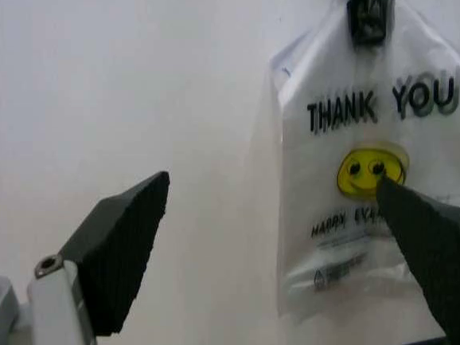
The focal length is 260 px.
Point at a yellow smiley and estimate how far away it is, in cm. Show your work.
Location: (363, 167)
Edge pixels: (338, 171), (406, 171)
Size in the image = 406 − 338 = 68 px
Actual size ≈ 10.6 cm
Distance = focal length × actual size ÷ size in the image = 260 × 10.6 ÷ 68 = 40.5 cm
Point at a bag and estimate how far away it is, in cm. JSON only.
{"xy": [400, 107], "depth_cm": 39.7}
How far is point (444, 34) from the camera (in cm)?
42.1
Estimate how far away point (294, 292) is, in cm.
41.4
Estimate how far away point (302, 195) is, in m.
0.39
